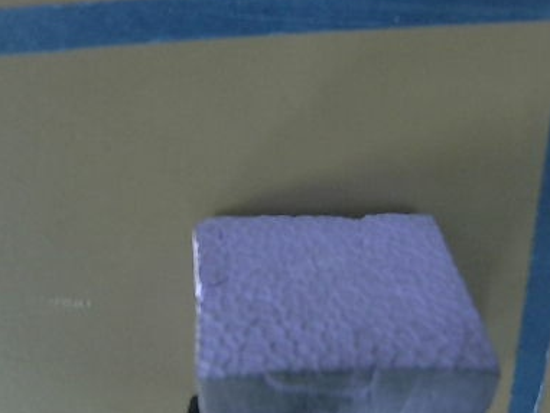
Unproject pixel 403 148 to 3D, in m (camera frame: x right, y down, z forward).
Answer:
(0.032, -0.015, 0.167)

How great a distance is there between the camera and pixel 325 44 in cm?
15.3

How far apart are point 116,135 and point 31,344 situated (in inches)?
2.70

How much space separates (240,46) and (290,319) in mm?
64

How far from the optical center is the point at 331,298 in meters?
0.13

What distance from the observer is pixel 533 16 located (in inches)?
6.02

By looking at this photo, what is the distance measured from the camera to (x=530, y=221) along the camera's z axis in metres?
0.18

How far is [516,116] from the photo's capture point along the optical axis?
164mm

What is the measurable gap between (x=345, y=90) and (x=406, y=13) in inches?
0.88

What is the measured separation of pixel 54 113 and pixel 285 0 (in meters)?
0.06

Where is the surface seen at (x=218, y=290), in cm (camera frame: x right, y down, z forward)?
(-1.1, 1.7, 13.5)

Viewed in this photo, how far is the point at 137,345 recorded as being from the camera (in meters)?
0.19

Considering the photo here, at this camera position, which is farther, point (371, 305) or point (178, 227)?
point (178, 227)

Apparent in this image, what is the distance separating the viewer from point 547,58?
0.16 metres

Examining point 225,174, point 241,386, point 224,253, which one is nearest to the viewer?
point 241,386

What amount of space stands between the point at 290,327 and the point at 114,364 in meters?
0.09

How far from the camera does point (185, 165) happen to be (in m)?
0.17

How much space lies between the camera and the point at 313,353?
0.12m

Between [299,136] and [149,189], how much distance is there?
4.0 centimetres

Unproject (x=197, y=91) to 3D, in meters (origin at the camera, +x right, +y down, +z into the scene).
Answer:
(-0.018, -0.027, 0.157)

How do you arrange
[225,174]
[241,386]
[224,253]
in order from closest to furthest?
[241,386] < [224,253] < [225,174]

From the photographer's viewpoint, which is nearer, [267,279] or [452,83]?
[267,279]
